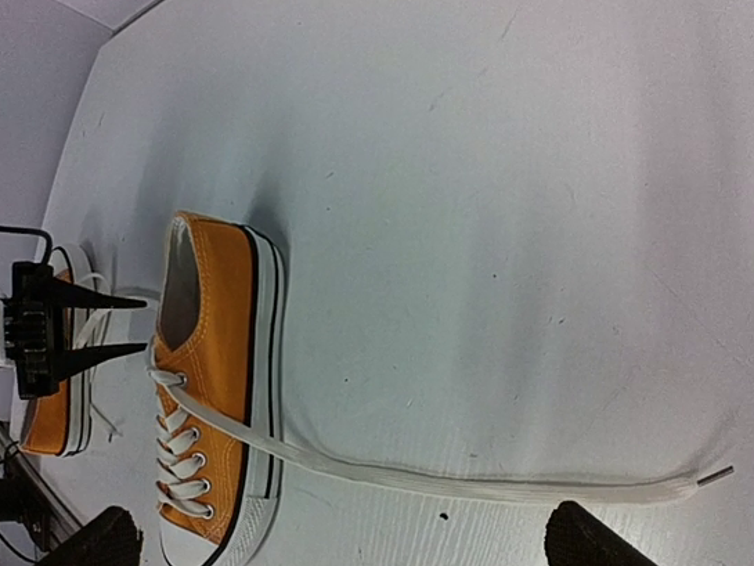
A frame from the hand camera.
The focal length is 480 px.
- range to the shoe seen at [216, 343] from gripper tips: 20.1 centimeters
